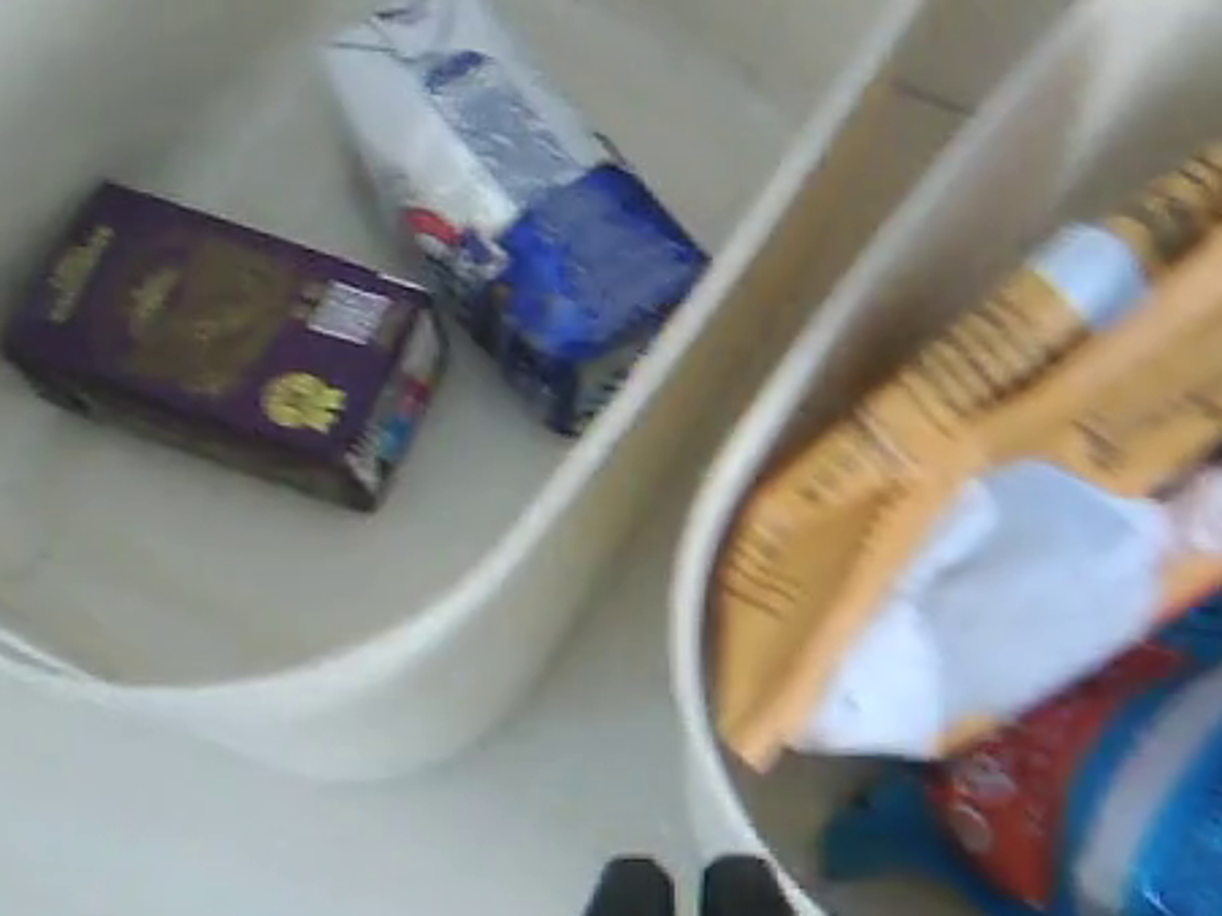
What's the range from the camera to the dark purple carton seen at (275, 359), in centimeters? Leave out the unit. 30.4
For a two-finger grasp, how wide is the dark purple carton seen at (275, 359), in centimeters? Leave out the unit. 5.3
